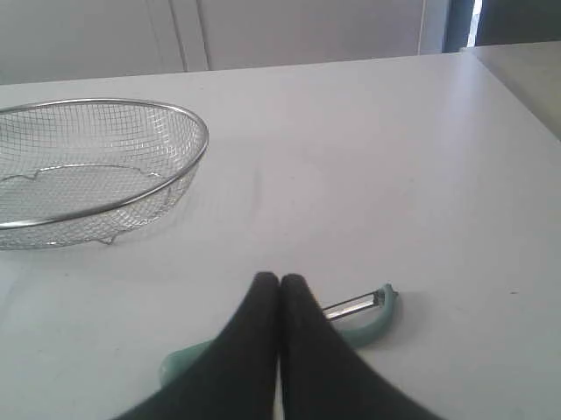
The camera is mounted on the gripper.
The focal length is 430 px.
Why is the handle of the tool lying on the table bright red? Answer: It's not red; it's dull green.
Depth estimate for the surface at (x=379, y=113), please. Answer: Approximately 52.1 cm
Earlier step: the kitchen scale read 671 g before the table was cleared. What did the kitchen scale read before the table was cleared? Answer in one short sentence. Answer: The kitchen scale read 671 g.
Taking depth into account, what's the distance between the surface at (x=139, y=132) and the surface at (x=425, y=304)? Answer: Approximately 33.2 cm
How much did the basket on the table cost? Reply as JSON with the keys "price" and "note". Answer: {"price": null, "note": "The photo doesn't show what the basket cost."}
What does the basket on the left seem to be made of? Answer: Metal wire mesh.
How distant is the peeler at pixel (x=373, y=317) from the surface at (x=111, y=251)? Answer: Approximately 22.7 cm
